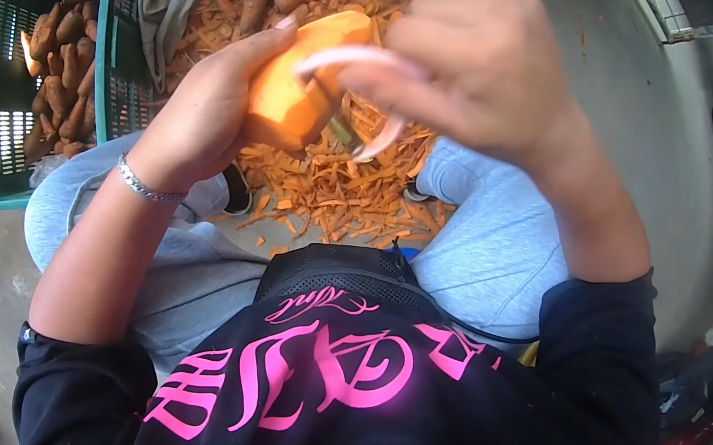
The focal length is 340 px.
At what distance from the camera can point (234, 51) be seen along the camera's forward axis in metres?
0.152

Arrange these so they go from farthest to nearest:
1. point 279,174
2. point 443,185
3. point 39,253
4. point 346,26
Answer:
point 279,174, point 443,185, point 39,253, point 346,26

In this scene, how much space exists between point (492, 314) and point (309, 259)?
0.214 meters

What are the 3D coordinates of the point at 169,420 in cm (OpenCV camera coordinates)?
(-10.8, 12.7, 15.9)

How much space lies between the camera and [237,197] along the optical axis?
64.2 centimetres

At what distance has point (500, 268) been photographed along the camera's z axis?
346 mm

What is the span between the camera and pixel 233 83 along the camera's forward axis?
0.153 m

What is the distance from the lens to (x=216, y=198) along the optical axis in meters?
0.518

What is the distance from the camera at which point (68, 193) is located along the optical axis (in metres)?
0.226

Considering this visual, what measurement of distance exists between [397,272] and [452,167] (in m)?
0.277

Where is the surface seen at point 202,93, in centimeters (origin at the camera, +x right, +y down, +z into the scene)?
(-7.6, -6.5, 14.7)

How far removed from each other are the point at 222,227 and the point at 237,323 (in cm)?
48.2

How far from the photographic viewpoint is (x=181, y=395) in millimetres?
181

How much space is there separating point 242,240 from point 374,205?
305 millimetres

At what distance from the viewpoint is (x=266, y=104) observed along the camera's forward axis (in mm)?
169

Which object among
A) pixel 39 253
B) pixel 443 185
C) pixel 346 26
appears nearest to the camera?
pixel 346 26

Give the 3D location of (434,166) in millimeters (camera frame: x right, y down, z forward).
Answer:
(147, -101, 612)

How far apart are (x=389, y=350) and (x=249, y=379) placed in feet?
0.313

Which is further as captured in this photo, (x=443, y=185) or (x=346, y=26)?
(x=443, y=185)

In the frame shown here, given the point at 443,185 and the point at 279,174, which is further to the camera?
the point at 279,174

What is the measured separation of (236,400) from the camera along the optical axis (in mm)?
170

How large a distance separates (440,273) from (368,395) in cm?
22.3
